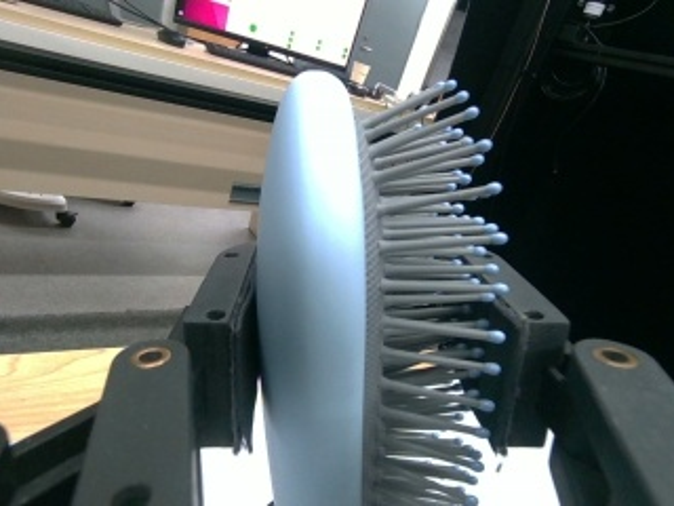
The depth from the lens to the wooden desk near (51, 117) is 105 centimetres.
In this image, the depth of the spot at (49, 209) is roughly 160 centimetres.
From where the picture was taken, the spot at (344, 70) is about 168 centimetres away.
